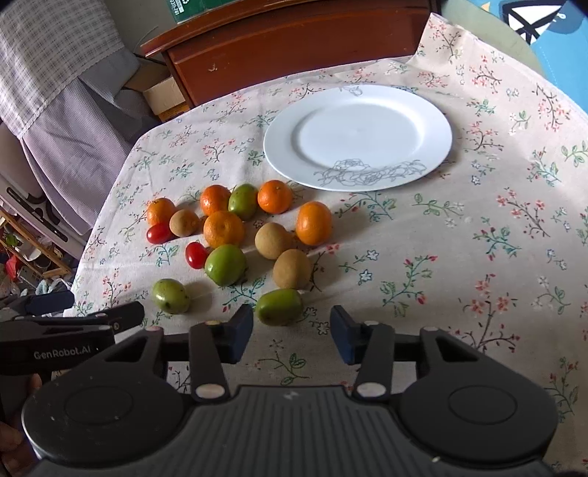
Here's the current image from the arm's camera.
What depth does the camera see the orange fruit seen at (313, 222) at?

19.2 cm

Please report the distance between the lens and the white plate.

26.5 cm

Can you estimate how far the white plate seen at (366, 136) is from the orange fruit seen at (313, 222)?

14.0 cm

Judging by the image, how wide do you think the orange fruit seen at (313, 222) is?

2.5 cm

